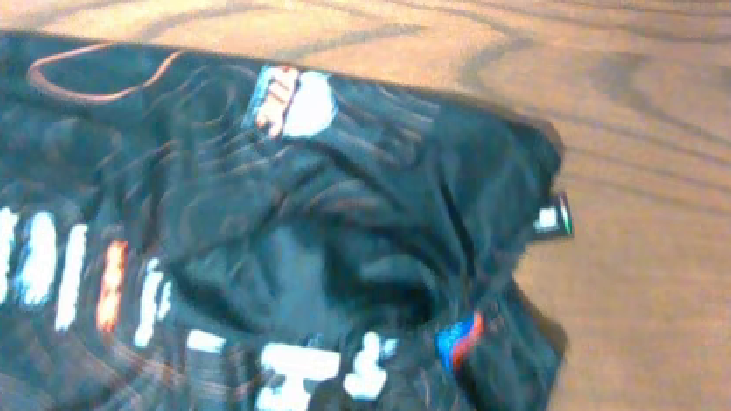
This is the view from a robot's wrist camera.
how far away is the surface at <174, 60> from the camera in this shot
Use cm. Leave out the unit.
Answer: 41.0
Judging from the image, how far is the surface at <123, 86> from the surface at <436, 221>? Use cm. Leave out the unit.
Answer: 24.7
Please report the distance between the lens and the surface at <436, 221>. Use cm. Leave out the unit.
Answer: 36.3
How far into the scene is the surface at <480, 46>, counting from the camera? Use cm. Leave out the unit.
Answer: 38.8
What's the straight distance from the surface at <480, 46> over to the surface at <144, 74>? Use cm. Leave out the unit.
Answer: 24.0
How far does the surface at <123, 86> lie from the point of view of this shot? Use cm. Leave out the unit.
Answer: 41.2
